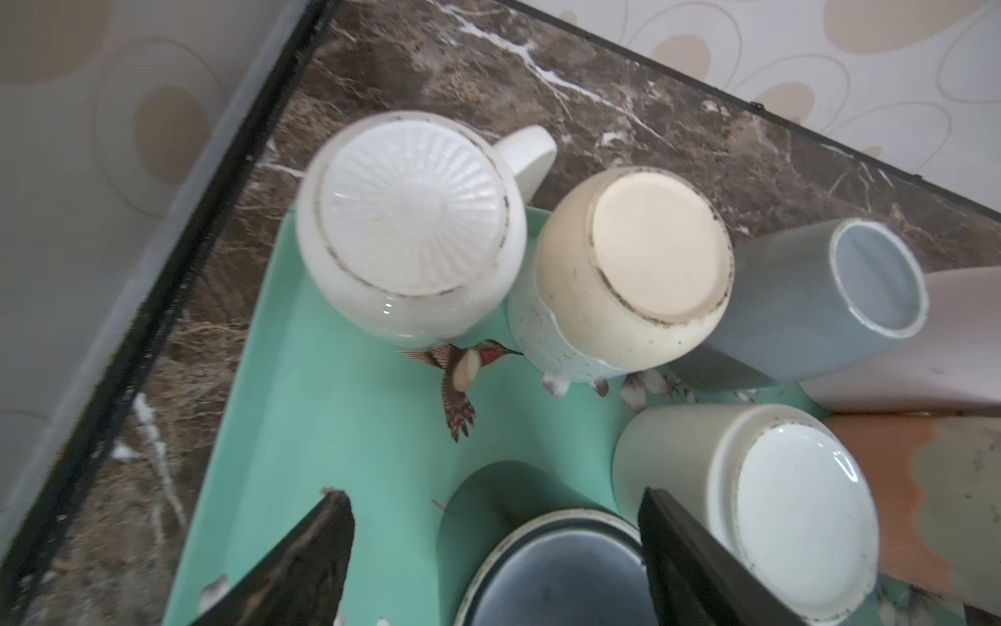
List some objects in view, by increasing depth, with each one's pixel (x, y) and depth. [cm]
white mug: [411, 225], 13.3 cm
white mug: [632, 269], 13.8 cm
white mug: [773, 485], 14.2 cm
gray cup: [806, 302], 15.4 cm
green tray: [315, 402], 19.3 cm

